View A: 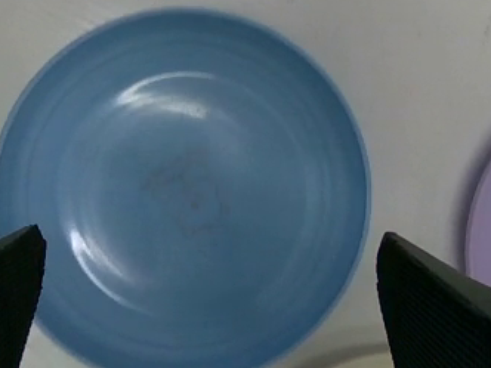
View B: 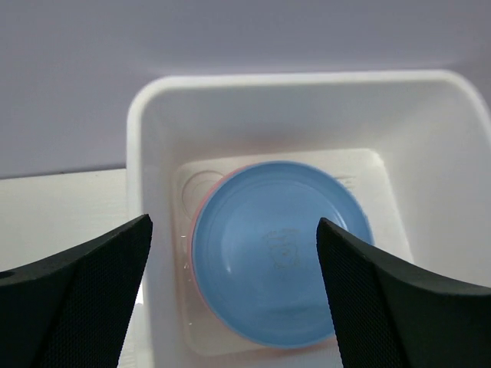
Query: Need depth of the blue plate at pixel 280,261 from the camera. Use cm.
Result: 34.2 centimeters.
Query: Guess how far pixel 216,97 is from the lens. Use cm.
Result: 27.4 centimeters.
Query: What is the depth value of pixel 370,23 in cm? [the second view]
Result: 23.2 centimeters.
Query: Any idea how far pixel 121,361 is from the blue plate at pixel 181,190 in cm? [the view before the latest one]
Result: 9.8 centimeters.
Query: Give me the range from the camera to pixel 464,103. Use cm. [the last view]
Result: 30.6 centimeters.
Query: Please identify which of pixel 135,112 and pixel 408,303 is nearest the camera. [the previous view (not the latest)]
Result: Pixel 408,303.
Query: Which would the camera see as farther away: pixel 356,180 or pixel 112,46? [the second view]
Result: Pixel 356,180.
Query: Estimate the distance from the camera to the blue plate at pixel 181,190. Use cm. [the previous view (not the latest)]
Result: 32.0 centimeters.
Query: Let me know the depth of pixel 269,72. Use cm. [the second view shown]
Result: 26.9 centimeters.
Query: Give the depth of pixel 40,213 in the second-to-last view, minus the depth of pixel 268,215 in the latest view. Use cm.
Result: -4.6 centimeters.
